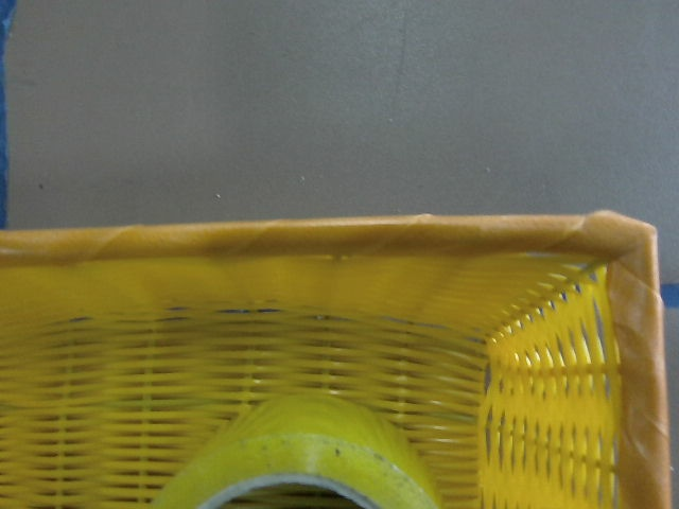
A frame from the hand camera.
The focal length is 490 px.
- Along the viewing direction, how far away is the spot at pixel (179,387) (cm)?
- roughly 20.1 centimeters
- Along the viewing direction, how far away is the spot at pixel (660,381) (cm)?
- roughly 13.8 centimeters
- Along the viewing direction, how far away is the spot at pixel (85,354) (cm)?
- roughly 20.6 centimeters
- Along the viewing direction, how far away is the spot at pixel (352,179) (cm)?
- roughly 21.6 centimeters
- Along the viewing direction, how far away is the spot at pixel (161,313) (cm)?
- roughly 20.0 centimeters
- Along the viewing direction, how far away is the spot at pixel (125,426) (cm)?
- roughly 20.1 centimeters
